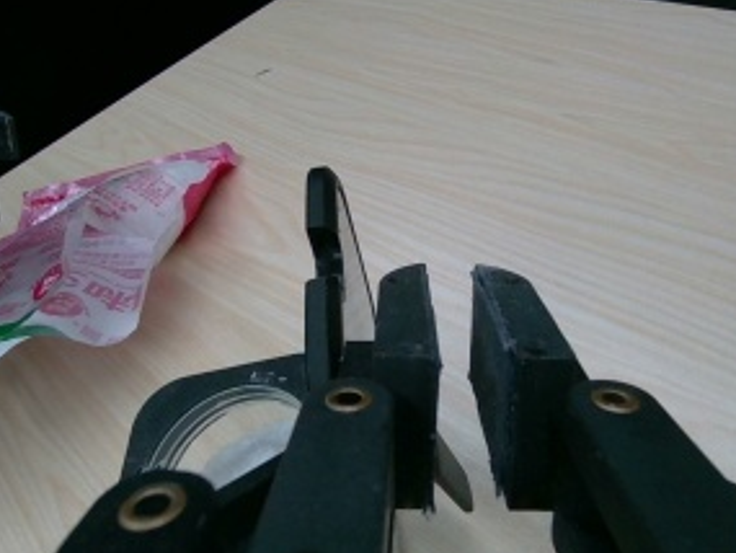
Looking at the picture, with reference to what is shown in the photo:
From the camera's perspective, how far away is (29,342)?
353mm

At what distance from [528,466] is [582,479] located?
0.034 ft

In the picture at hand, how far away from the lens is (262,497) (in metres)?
0.067

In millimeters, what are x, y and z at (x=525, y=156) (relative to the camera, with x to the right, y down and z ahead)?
(102, -77, 356)

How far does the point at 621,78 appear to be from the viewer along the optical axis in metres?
0.386

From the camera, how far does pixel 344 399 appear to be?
7.4 centimetres

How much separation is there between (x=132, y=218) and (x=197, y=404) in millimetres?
171

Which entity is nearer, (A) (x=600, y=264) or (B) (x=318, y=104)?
(A) (x=600, y=264)

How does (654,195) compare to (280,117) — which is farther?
(280,117)

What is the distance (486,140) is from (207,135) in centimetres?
22.6

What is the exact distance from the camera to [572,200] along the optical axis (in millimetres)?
322

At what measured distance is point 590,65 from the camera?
40.5cm

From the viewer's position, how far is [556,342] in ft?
0.256

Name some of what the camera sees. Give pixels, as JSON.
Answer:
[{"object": "lid", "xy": [324, 270]}]

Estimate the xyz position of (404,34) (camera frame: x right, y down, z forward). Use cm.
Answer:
(3.3, -21.4, 49.5)

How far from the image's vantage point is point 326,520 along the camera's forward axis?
5.3 cm

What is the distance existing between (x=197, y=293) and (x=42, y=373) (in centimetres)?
9.8

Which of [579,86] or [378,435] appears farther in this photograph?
[579,86]
